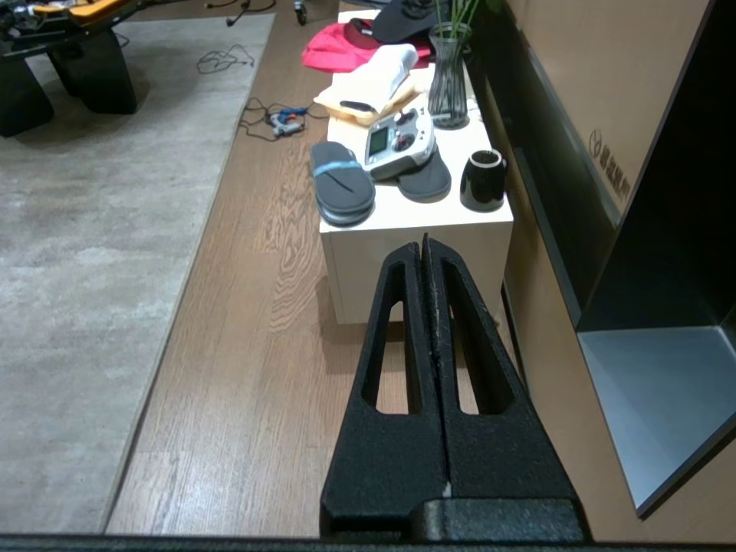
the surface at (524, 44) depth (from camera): 3 ft
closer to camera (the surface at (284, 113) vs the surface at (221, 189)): the surface at (221, 189)
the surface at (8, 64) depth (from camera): 6 ft
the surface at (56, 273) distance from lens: 5 ft
